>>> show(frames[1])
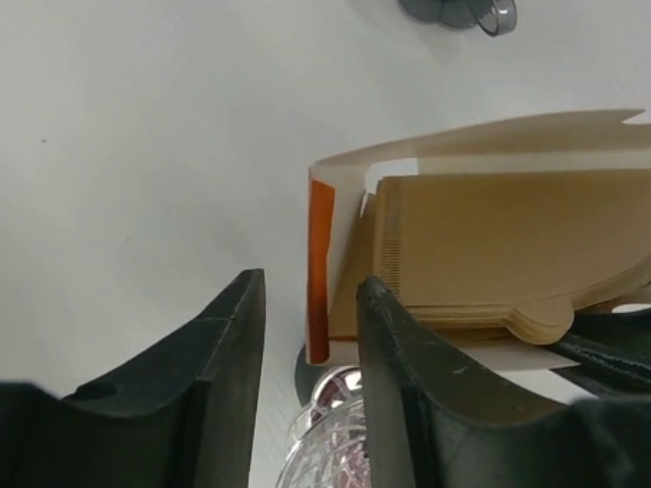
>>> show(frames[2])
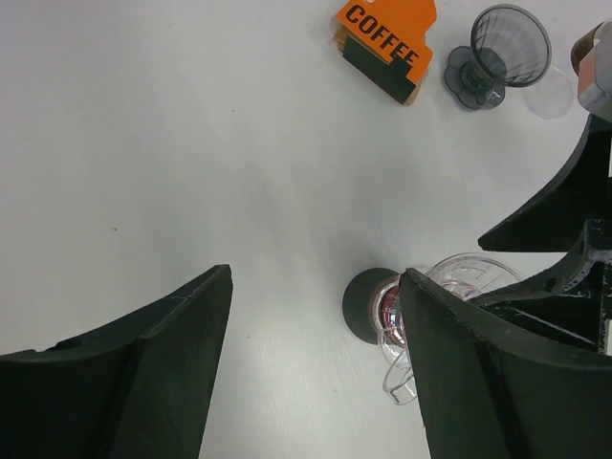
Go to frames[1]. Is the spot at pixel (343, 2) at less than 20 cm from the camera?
No.
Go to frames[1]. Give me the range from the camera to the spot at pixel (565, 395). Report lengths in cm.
42.9 cm.
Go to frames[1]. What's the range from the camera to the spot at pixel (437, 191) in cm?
18.6 cm.
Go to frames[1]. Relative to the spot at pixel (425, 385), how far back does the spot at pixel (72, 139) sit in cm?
33.5 cm.
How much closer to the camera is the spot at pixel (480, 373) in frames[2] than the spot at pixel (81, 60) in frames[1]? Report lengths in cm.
33.6 cm.
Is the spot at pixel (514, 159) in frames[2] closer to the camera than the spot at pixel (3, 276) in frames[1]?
No.
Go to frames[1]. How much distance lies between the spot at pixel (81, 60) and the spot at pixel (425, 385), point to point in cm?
41.9 cm.
